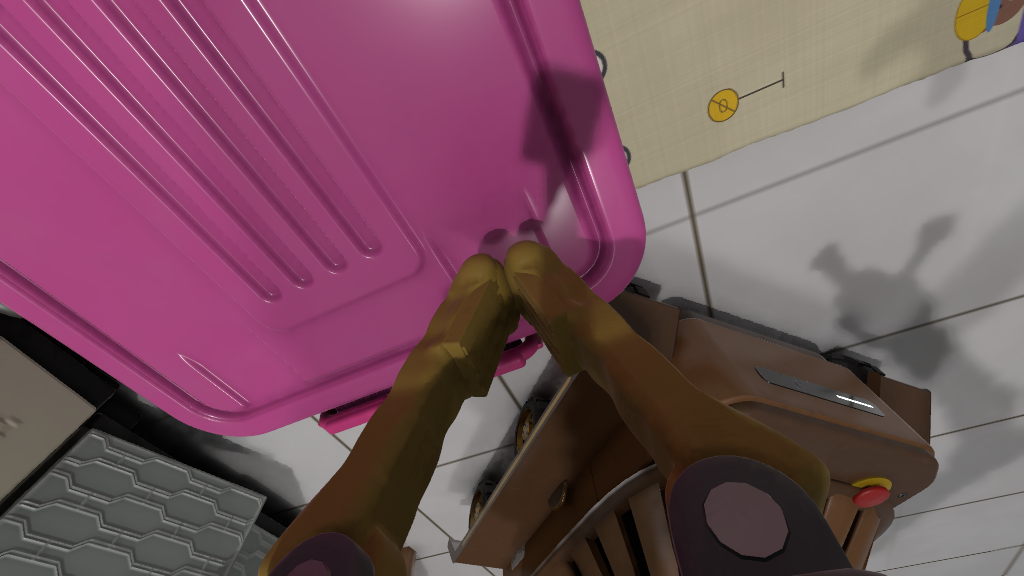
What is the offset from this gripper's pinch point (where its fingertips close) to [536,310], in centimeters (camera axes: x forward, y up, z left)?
(-3.3, -0.9, -0.7)

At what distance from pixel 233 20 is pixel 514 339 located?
6.16 inches

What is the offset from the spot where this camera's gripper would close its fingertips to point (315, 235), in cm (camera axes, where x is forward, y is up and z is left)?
(2.5, 1.9, 8.2)

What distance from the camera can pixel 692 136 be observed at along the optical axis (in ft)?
1.07

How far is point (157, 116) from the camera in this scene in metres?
0.14

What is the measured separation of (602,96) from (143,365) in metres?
0.26

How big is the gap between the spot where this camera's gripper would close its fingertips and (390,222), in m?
0.06

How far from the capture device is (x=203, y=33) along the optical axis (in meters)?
0.12

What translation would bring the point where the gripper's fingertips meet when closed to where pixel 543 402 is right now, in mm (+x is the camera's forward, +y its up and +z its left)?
(412, -165, -45)

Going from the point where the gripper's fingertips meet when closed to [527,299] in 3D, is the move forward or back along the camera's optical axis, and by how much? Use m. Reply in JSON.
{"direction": "back", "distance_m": 0.025}

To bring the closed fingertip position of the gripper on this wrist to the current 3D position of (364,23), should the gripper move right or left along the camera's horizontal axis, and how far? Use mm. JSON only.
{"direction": "left", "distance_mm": 46}

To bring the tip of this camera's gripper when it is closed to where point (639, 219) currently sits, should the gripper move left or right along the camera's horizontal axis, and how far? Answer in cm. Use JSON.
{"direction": "right", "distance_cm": 5.3}

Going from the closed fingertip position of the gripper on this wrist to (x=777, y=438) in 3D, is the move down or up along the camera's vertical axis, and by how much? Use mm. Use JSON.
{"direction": "down", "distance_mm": 25}

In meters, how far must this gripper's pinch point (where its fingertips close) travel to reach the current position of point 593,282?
0.05

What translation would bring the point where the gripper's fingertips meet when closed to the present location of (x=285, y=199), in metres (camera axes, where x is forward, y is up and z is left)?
(0.017, 0.032, 0.089)

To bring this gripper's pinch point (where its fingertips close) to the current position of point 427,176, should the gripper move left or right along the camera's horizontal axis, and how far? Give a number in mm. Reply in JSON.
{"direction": "left", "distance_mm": 32}

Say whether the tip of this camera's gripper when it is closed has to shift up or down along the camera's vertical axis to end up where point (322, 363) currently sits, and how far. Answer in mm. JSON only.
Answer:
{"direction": "down", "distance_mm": 42}

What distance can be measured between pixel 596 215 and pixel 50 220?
0.22 meters

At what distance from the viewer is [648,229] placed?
43.9 centimetres

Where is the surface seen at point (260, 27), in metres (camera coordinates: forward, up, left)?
(0.119, 0.080, 0.078)
